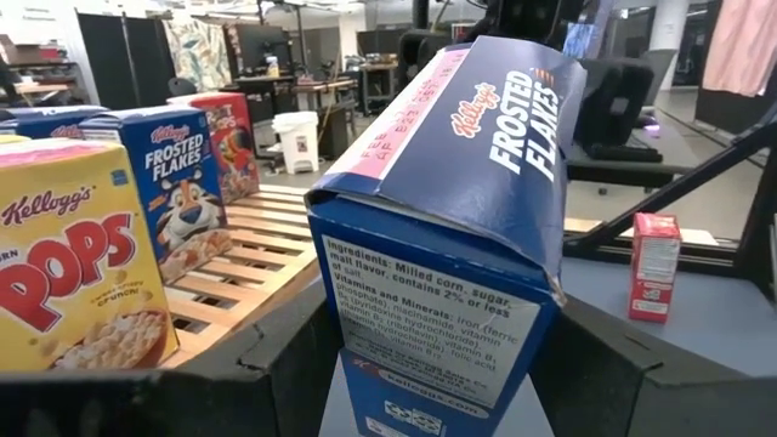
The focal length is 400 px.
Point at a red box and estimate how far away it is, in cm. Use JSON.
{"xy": [657, 231], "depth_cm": 46.5}
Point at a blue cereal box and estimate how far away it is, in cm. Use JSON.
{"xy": [435, 204], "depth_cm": 6.6}
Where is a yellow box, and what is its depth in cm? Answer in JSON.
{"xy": [85, 321], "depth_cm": 17.7}
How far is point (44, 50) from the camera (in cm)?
446.1
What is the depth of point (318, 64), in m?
5.306
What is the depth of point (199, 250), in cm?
32.5
